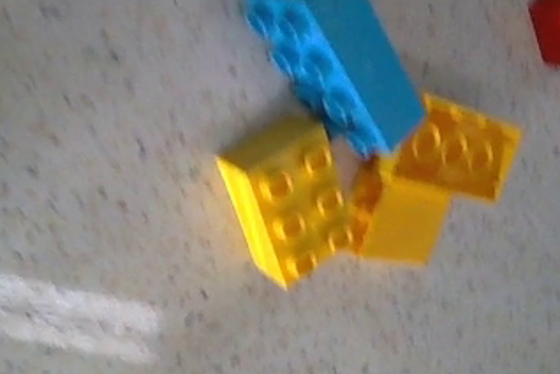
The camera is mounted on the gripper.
Q1. Toward the blue brick located at column 307, row 4 in the image: is the yellow brick located at column 397, row 212 moved up or down?
A1. up

Q2. Does the yellow lego located at column 279, row 175 come in narrower than 2 centimeters? Reply YES or NO.
A2. NO

Q3. Look at the yellow brick located at column 397, row 212: is the yellow lego located at column 279, row 175 to its left or its right in the photo?
A3. left

Q4. Look at the blue brick located at column 307, row 4: is the yellow brick located at column 397, row 212 to its left or its right in the photo?
A4. right

